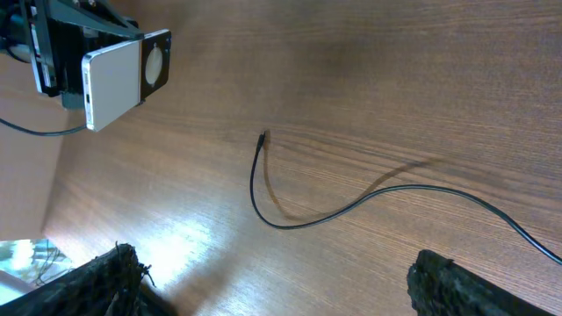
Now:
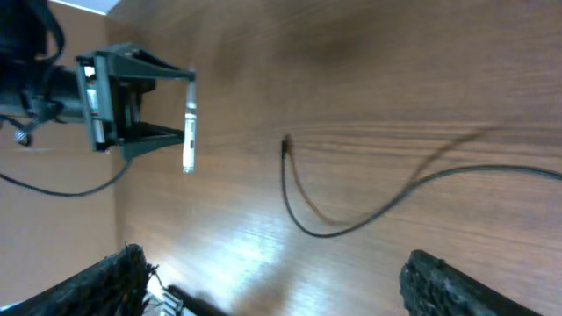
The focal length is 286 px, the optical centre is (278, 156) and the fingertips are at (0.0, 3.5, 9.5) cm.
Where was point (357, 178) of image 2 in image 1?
[322, 181]
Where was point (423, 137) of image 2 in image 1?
[386, 156]
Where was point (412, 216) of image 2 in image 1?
[360, 221]
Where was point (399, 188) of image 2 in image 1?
[356, 195]
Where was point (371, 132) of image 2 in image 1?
[343, 144]
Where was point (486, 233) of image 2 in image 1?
[416, 244]
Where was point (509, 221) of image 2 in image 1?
[436, 237]
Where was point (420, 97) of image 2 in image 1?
[390, 124]
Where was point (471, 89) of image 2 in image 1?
[430, 125]
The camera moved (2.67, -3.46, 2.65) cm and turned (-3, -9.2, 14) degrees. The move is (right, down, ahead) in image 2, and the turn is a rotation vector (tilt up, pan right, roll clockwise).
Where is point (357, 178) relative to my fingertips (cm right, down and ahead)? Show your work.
In image 1: (322, 181)
Lens distortion: small
Corrected for the turn = (322, 181) rotated by (3, 9.2, -14) degrees = (373, 149)
Disparity in y = 149 - 178 = -29 px
Pixels from centre = 149 - 156 = -7 px
Depth = (focal length × move down - pixels from centre × move ahead) / disparity = (286 × (-3.46) - (-7) × 2.65) / (-29) = (-989.56 - (-18.55)) / (-29) = -971.01 / (-29) = 33.5 cm
Right of the camera = (x - centre x) × depth / focal length = (357 - 278) × 33.5 / 286 = 9.3 cm
Down from the camera = (y - centre y) × depth / focal length = (178 - 156) × 33.5 / 286 = 2.6 cm
Offset = (right, down, depth) - fingertips = (9.3, 2.6, 33.5) - (0.0, 3.5, 9.5) = (9.3, -0.9, 24.0) cm
Between the fingers? no
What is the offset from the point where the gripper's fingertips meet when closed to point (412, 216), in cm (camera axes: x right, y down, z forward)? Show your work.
In image 1: (360, 221)
Lens distortion: small
Corrected for the turn = (360, 221) rotated by (3, 9.2, -14) degrees = (424, 181)
Disparity in y = 181 - 216 = -35 px
Pixels from centre = 181 - 156 = 25 px
Depth = (focal length × move down - pixels from centre × move ahead) / disparity = (286 × (-3.46) - 25 × 2.65) / (-35) = (-989.56 - 66.25) / (-35) = -1055.81 / (-35) = 30.2 cm
Right of the camera = (x - centre x) × depth / focal length = (412 - 278) × 30.2 / 286 = 14.1 cm
Down from the camera = (y - centre y) × depth / focal length = (216 - 156) × 30.2 / 286 = 6.3 cm
Offset = (right, down, depth) - fingertips = (14.1, 6.3, 30.2) - (0.0, 3.5, 9.5) = (14.1, 2.8, 20.7) cm
Between the fingers? no
